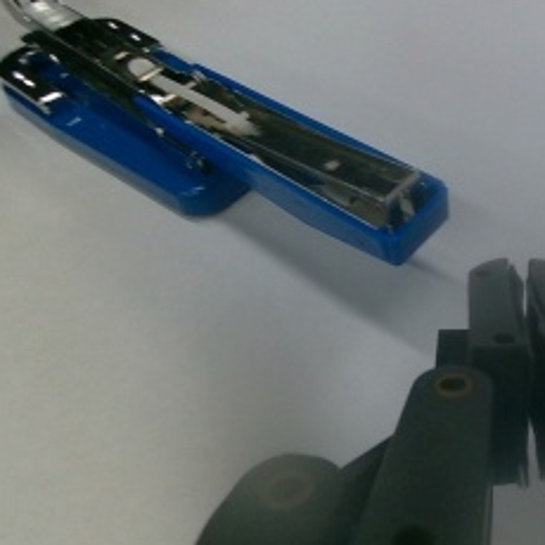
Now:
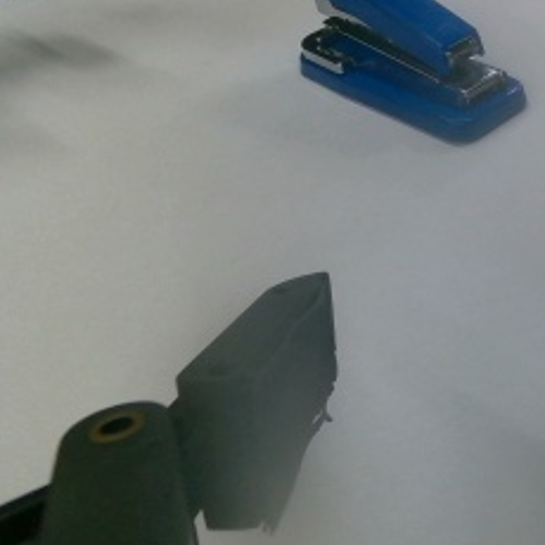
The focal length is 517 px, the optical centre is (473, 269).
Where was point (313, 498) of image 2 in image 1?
out of view
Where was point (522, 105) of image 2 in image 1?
hidden
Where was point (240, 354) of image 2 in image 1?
on the gripper
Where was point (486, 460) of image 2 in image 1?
out of view
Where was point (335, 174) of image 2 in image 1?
[15, 274]
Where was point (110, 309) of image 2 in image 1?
out of view
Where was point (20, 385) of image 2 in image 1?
out of view
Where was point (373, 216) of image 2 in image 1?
[50, 346]
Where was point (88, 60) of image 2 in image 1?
out of view
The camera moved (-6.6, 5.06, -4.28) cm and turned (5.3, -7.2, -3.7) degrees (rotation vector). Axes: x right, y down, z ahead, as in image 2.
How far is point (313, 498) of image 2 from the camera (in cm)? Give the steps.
Match in image 1: out of view, so can't triangulate
Depth by eye ≈ 13.1 cm
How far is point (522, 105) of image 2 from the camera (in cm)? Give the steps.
Match in image 1: hidden, so can't triangulate
Depth by eye ≈ 24.5 cm
